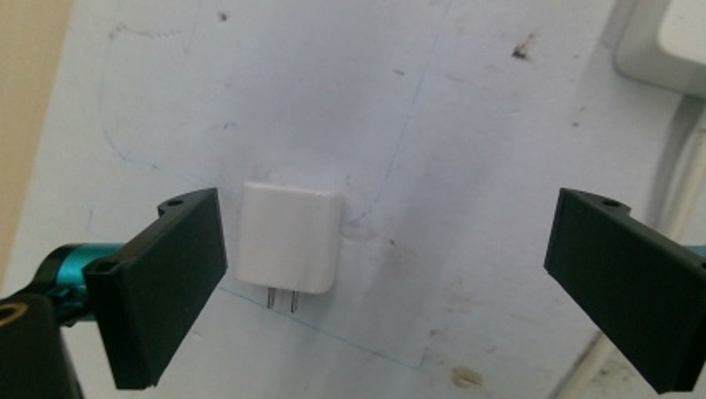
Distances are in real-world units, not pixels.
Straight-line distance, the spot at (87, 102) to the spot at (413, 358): 23.6 cm.
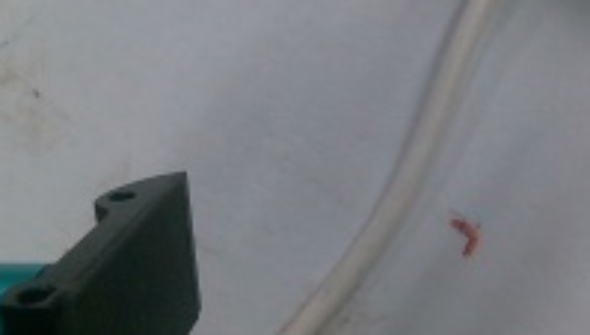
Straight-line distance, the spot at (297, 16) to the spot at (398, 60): 3.4 cm.
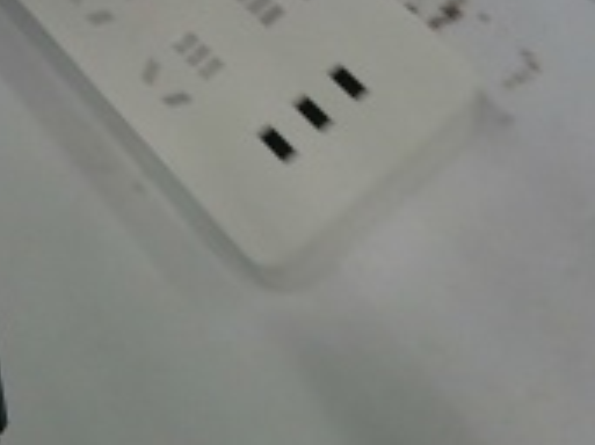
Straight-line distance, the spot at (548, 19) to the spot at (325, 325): 12.5 cm.
